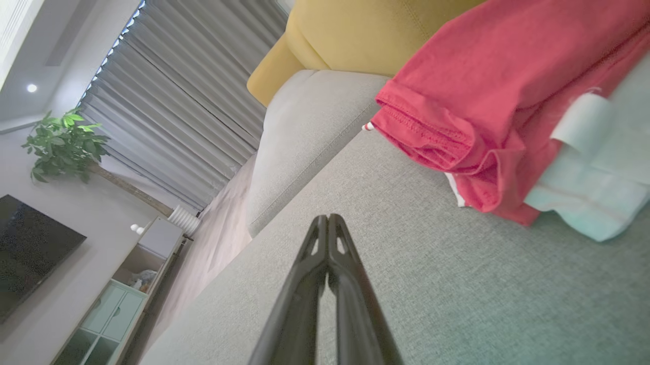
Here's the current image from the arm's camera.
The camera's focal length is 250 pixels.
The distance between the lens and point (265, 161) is 82 centimeters.
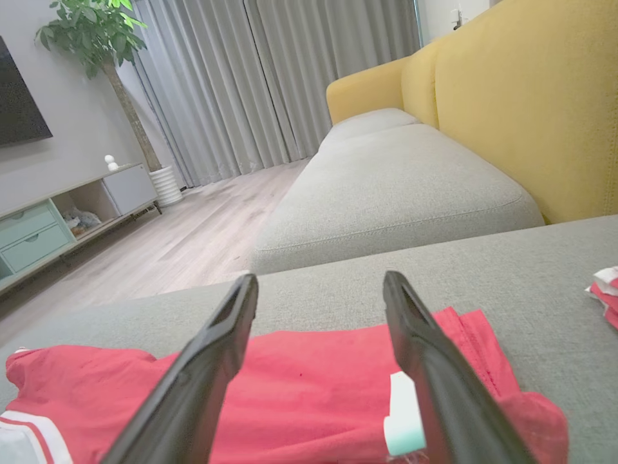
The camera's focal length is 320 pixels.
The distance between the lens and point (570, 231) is 33 centimeters.
